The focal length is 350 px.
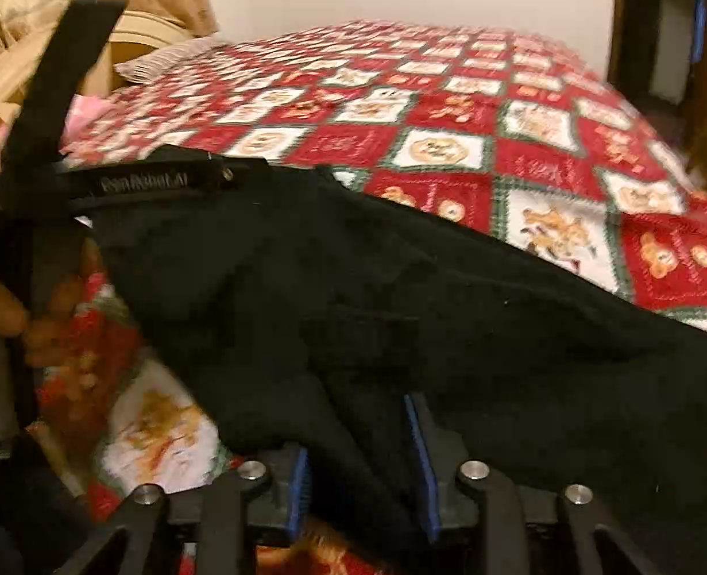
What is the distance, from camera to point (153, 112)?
61.6 cm

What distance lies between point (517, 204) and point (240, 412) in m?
0.211

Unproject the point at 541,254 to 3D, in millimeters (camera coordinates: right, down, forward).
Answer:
(110, -21, 187)

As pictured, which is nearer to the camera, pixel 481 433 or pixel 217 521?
pixel 217 521

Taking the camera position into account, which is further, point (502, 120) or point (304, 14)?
point (304, 14)

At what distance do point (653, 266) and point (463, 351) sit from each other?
151 mm

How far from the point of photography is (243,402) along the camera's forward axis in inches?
5.75

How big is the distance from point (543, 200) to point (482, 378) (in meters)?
0.153

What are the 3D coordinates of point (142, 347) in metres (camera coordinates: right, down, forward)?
(-0.128, 0.034, 0.185)

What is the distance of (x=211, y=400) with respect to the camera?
0.507 feet

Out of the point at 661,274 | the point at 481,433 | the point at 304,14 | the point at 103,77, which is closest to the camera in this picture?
the point at 481,433

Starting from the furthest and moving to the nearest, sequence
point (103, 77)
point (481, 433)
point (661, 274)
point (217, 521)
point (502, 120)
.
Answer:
point (103, 77), point (502, 120), point (661, 274), point (481, 433), point (217, 521)

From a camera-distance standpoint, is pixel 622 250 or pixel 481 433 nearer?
pixel 481 433

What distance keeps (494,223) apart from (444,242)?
5.0 centimetres

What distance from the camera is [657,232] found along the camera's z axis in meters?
0.180

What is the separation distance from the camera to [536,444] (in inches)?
4.52

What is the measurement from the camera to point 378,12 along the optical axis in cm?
163.6

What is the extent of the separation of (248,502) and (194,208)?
22.5 centimetres

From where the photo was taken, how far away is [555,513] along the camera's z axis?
6.0cm

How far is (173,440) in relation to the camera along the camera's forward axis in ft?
0.477

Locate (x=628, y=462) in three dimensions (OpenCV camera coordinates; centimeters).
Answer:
(11.3, 6.9, 9.8)

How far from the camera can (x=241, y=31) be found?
1.762 m

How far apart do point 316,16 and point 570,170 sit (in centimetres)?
216.9
